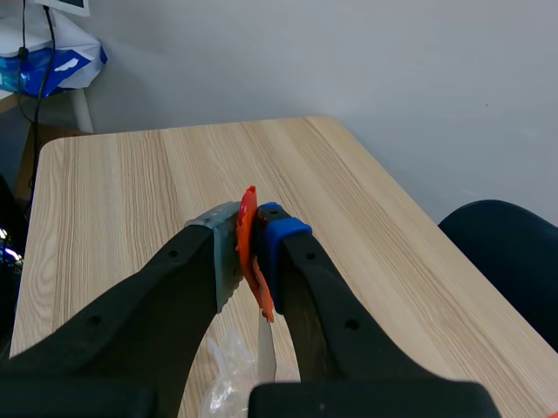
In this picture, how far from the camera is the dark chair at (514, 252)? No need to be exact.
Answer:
20 in
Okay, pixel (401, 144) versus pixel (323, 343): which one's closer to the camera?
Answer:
pixel (323, 343)
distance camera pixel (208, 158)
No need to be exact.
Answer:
24 in
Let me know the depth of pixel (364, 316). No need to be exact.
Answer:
3 in
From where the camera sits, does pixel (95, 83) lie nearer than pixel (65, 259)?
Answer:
nope
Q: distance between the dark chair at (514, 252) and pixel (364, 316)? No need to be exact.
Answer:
21 in
